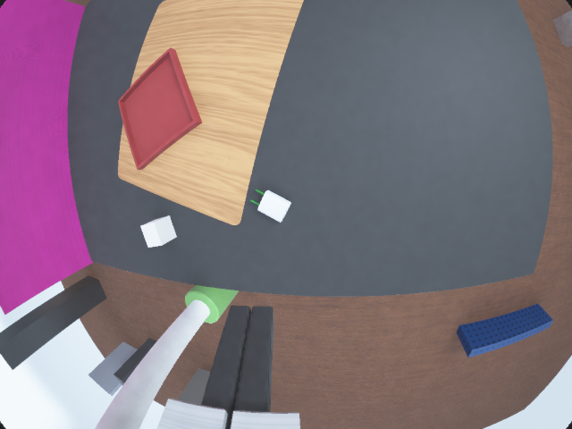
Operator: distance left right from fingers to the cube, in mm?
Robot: 217 left
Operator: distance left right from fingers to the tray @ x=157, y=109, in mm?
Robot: 225 left
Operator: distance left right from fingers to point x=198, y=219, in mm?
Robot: 138 left
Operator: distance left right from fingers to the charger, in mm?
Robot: 3 right
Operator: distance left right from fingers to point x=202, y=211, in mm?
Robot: 128 left
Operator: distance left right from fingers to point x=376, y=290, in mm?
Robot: 180 right
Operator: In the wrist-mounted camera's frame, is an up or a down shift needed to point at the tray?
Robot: up
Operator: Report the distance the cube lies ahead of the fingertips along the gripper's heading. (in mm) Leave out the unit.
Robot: 247
